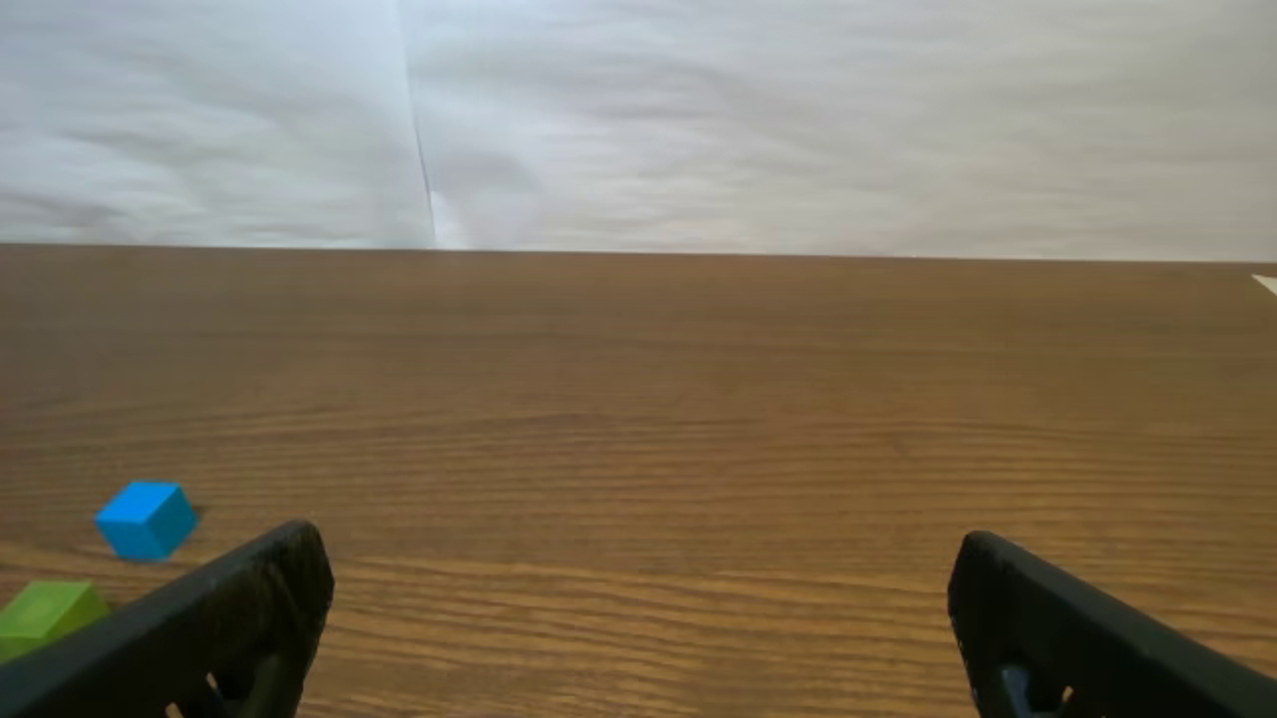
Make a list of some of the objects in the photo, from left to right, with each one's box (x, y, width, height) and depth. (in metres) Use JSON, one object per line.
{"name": "green cube", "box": [0, 580, 110, 82], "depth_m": 0.266}
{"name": "blue cube", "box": [96, 481, 102, 79], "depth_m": 0.310}

